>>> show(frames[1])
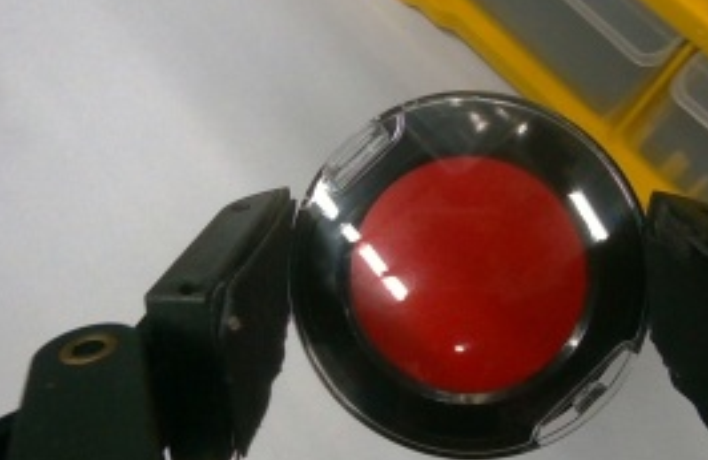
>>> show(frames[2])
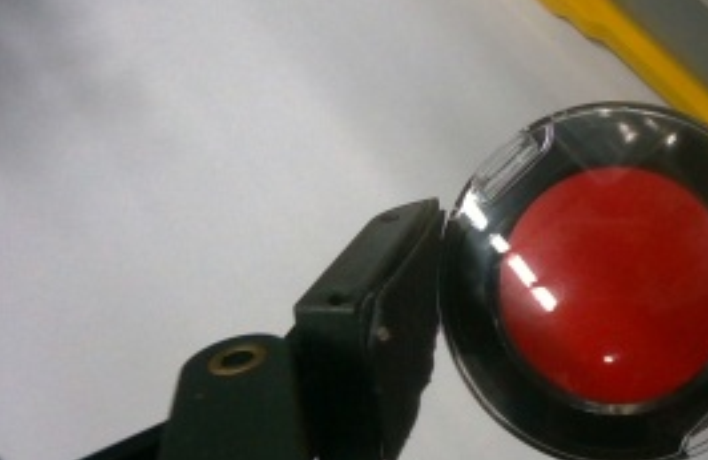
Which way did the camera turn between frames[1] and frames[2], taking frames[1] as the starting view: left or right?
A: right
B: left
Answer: B: left
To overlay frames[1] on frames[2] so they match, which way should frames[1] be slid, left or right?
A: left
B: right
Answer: B: right
